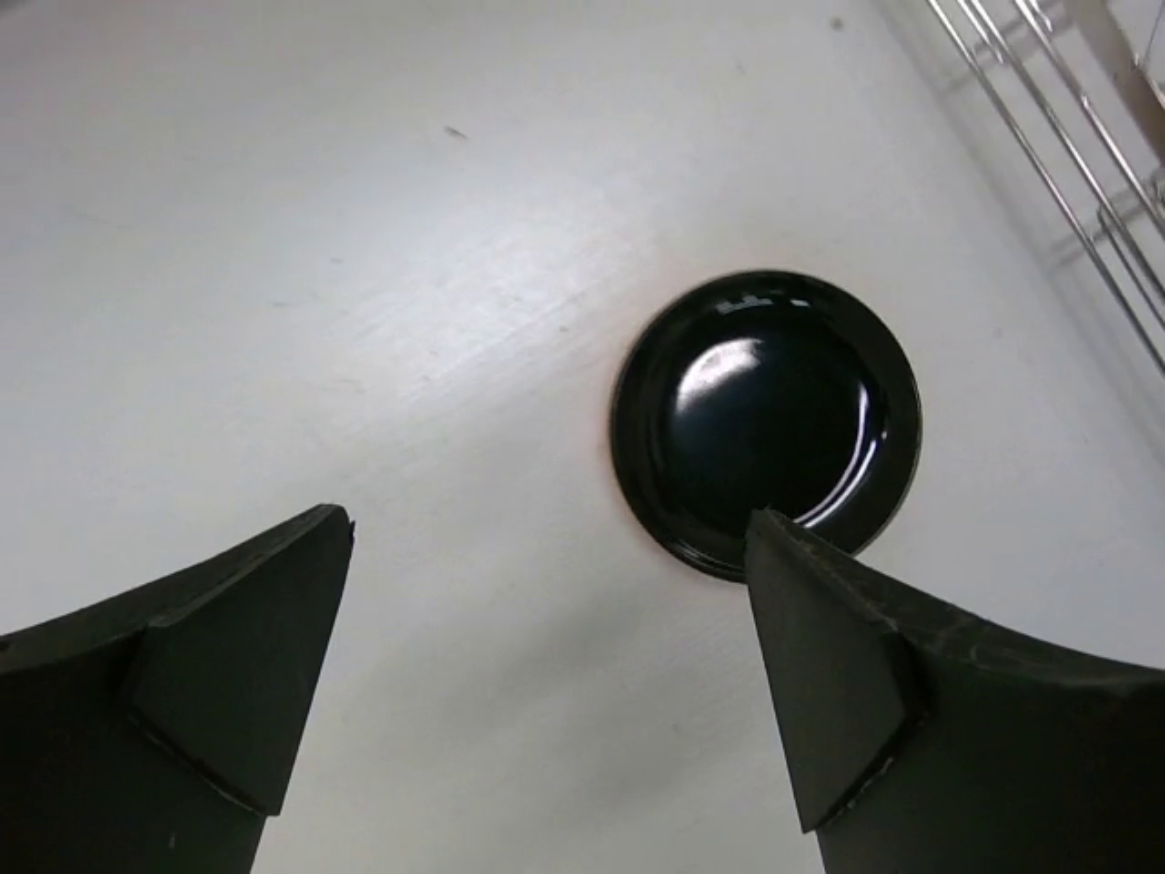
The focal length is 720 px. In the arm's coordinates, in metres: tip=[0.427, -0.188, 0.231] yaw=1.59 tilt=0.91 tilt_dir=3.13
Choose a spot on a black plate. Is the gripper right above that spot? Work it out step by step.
Black plate: at (767, 392)
Spot straight below the gripper: (543, 488)
Error right in the image ≈ 0.109 m
Error up in the image ≈ 0.048 m
Image right, in the arm's axes = (cos(yaw), sin(yaw)) = (cos(1.59), sin(1.59)) = (-0.019, 1.000)
Image up, in the arm's axes = (-sin(yaw), cos(yaw)) = (-1.000, -0.019)
Move = error right × image right + error up × image up = 0.109 × (-0.019, 1.000) + 0.048 × (-1.000, -0.019) = (-0.050, 0.108) m
Goal = tip + move = (0.427, -0.188) + (-0.050, 0.108) = (0.377, -0.080) m
Distance to move = √((-0.050)² + 0.108²) = 0.119 m
Lined up (within 0.02 m)? 0.119 ≥ 0.02, so no
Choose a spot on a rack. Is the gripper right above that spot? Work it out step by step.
Rack: at (1062, 68)
Spot straight below the gripper: (543, 488)
Error right in the image ≈ 0.268 m
Error up in the image ≈ 0.219 m
Image right, in the arm's axes = (cos(yaw), sin(yaw)) = (cos(1.59), sin(1.59)) = (-0.019, 1.000)
Image up, in the arm's axes = (-sin(yaw), cos(yaw)) = (-1.000, -0.019)
Move = error right × image right + error up × image up = 0.268 × (-0.019, 1.000) + 0.219 × (-1.000, -0.019) = (-0.224, 0.264) m
Goal = tip + move = (0.427, -0.188) + (-0.224, 0.264) = (0.203, 0.076) m
Distance to move = √((-0.224)² + 0.264²) = 0.346 m
Lined up (within 0.02 m)? 0.346 ≥ 0.02, so no
